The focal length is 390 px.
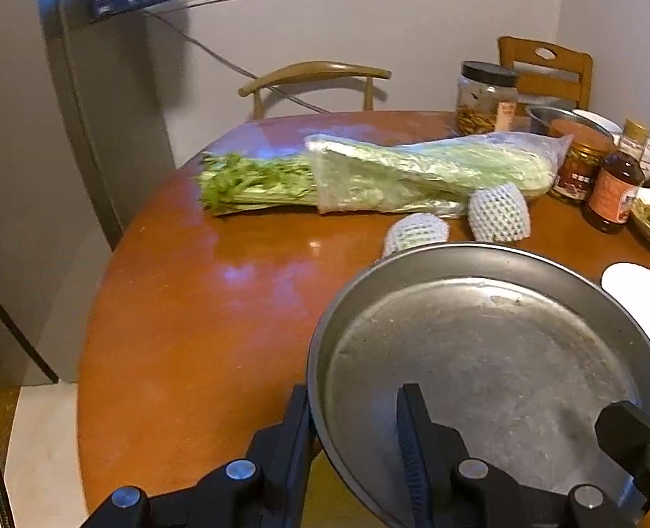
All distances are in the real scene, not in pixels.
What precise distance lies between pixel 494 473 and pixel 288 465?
1.84 inches

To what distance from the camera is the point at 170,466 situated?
219 millimetres

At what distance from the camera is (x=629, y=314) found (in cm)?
12.6

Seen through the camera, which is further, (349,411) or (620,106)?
(620,106)

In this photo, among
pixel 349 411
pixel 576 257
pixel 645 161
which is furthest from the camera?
pixel 645 161

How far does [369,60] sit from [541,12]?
2.450ft

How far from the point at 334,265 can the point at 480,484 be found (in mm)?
300

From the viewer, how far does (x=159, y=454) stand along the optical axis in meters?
0.225

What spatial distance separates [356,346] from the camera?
141 millimetres

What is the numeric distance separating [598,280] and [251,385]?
1.178 feet

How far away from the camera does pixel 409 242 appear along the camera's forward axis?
32.0 cm

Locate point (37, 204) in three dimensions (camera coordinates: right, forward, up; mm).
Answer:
(-627, 658, 143)

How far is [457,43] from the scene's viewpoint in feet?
3.953

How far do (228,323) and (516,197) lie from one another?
29.2 cm

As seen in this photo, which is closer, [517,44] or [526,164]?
[526,164]

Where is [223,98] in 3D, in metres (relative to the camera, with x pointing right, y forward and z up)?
(-0.365, 1.237, 0.585)

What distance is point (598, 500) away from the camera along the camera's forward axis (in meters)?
0.053

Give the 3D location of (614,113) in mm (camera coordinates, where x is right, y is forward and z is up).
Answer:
(992, 993, 560)

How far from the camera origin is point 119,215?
0.837 meters

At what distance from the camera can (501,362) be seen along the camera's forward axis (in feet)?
0.447

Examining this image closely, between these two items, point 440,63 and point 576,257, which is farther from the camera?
point 440,63

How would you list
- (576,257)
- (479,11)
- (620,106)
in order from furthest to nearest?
1. (479,11)
2. (620,106)
3. (576,257)

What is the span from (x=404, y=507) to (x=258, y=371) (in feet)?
0.638
